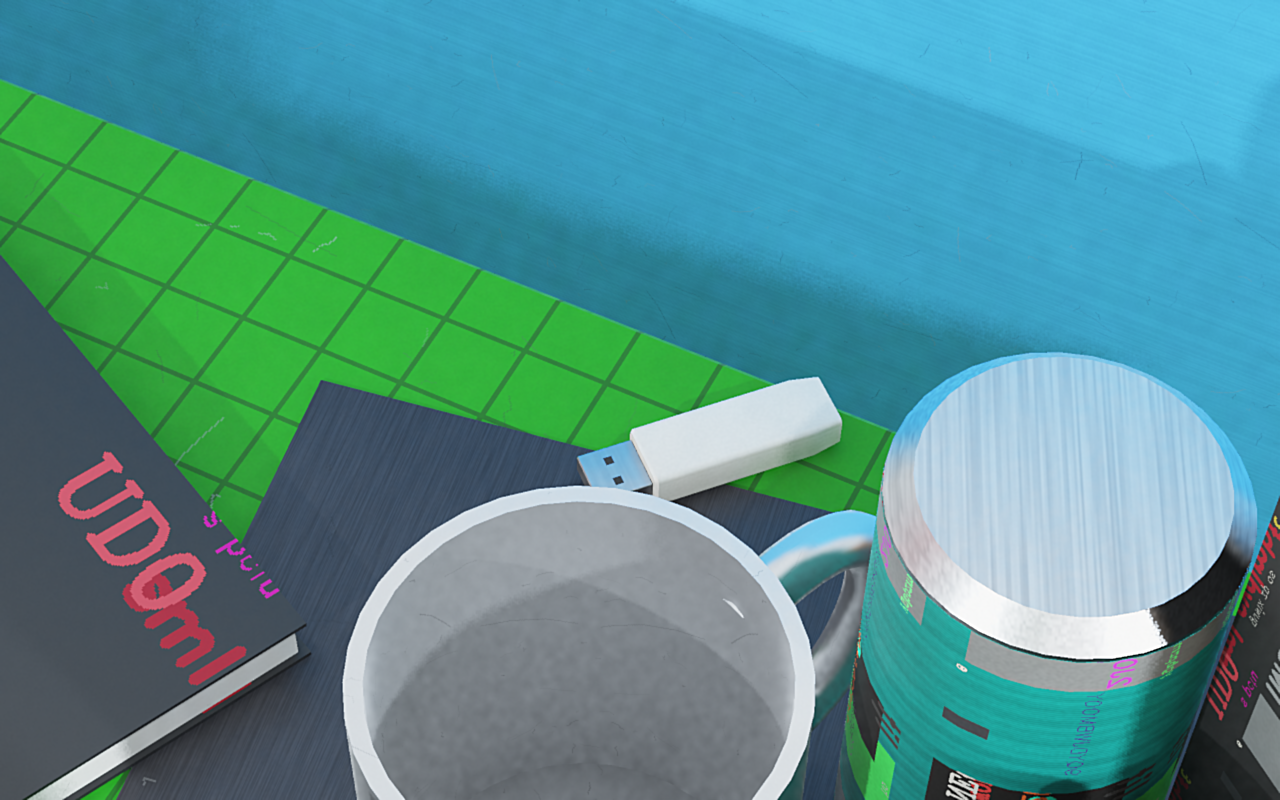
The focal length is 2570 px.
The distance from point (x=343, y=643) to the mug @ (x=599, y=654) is 2.8 inches.
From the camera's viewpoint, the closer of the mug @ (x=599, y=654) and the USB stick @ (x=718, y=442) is the mug.
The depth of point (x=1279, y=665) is 14.0 inches.
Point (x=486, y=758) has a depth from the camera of 18.4 inches.
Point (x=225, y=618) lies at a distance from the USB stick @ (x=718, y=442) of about 4.1 inches.
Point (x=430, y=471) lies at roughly 20.7 inches from the camera.
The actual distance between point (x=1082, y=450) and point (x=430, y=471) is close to 7.6 inches.
